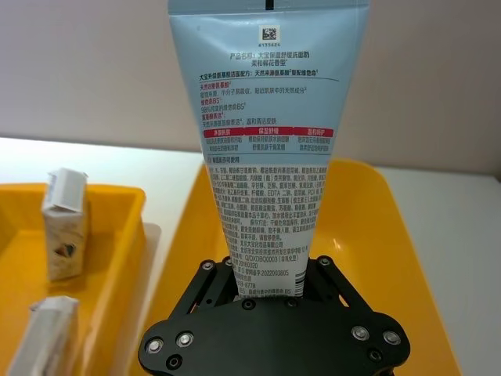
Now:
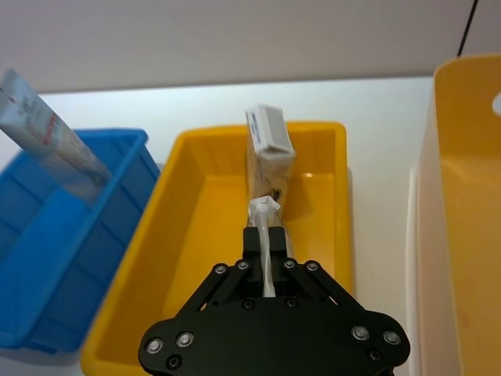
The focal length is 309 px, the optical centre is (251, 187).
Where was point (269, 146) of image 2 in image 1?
[56, 206]
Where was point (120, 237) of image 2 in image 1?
out of view
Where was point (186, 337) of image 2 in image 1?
on the gripper
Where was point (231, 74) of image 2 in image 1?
[76, 134]
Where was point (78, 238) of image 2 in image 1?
out of view
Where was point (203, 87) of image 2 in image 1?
[46, 142]
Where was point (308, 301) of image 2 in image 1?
on the gripper
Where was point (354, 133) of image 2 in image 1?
[173, 197]
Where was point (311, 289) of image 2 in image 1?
on the gripper
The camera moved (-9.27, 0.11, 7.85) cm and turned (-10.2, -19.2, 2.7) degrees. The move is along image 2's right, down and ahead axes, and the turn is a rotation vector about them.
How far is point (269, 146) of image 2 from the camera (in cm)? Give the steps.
Same point in image 1: (56, 206)
Lens distortion: small
Corrected for the turn = (56, 206) rotated by (10.2, 19.2, -2.7) degrees = (179, 157)
Shift in x = 179 − 269 = -90 px
Pixels from centre = 179 − 251 = -72 px
Depth = (focal length × move right − pixels from centre × move ahead) ÷ shift = (309 × (-9.27) − (-72) × 7.85) ÷ (-90) = (-2864.43 − (-565.2)) ÷ (-90) = -2299.23 ÷ (-90) = 25.5 cm
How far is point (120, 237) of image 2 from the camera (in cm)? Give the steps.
Same point in image 1: out of view, so can't triangulate
Depth by eye ≈ 33.5 cm
